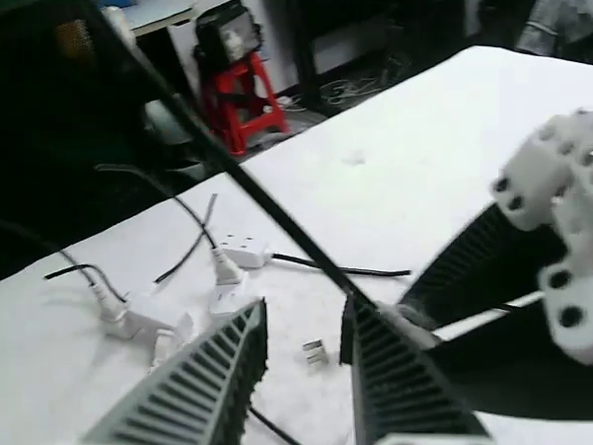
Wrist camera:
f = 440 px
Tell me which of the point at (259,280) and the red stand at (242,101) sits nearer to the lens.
The point at (259,280)
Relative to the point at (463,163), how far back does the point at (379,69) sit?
2.31 metres
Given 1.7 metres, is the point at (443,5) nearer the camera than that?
No
